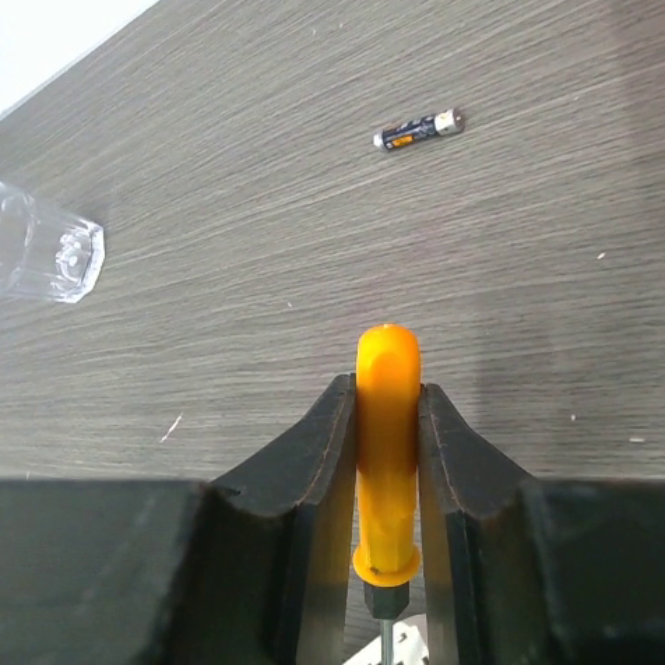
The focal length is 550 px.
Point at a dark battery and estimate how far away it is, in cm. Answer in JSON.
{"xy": [443, 123], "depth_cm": 23.2}
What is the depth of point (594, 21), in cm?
20.8
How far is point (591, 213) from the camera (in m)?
0.197
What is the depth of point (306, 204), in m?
0.284
